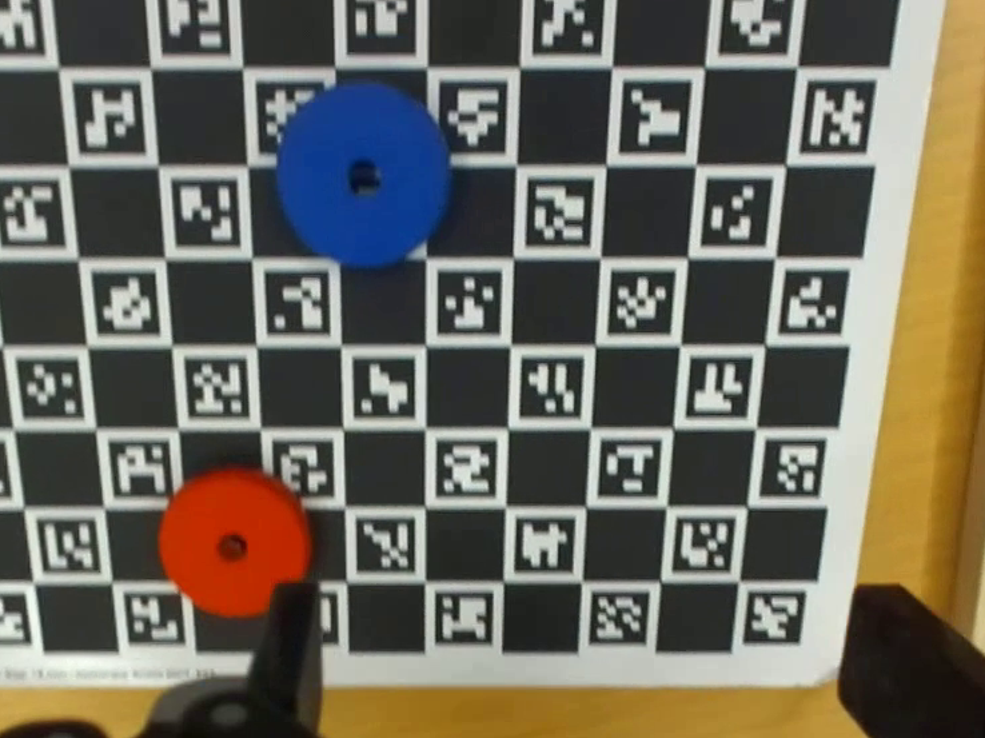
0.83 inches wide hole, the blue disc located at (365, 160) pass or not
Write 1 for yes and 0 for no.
0
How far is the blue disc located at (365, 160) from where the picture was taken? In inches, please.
8 inches
